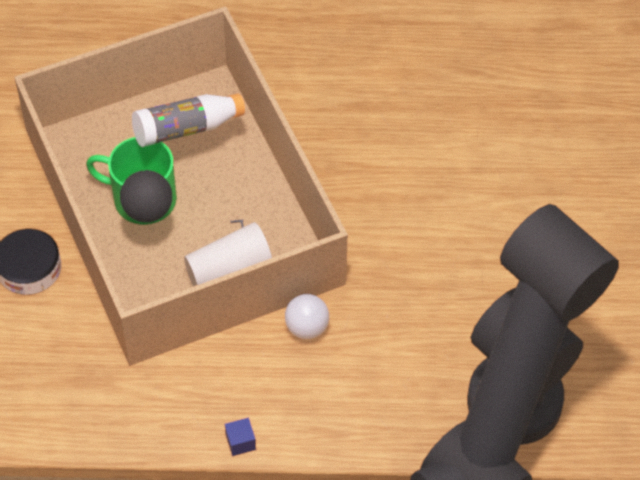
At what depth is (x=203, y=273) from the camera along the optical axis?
234.5 centimetres

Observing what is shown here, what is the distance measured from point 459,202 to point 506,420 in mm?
447

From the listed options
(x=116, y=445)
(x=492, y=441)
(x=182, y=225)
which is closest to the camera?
(x=492, y=441)

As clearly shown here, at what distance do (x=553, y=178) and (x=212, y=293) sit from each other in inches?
20.42

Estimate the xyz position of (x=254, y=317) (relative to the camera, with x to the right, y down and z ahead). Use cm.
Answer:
(-8.4, 9.9, 237.3)

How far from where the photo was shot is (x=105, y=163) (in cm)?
242.0

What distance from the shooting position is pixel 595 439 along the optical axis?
2.288 m

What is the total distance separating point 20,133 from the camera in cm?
253.2

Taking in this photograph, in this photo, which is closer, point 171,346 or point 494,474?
point 494,474

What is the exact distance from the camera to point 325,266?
2345mm

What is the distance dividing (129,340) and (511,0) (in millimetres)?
789

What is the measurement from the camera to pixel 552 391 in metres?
2.284

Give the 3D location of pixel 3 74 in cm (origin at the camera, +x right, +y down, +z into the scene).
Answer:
(-44.2, -23.1, 258.7)

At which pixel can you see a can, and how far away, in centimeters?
(29, 261), 238.0 centimeters

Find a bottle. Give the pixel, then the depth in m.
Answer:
(184, 117), 2.398 m

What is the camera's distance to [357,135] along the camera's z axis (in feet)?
8.315

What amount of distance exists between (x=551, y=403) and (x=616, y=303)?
0.638 feet

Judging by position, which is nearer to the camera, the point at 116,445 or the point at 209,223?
the point at 116,445

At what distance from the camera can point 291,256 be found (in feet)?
7.510
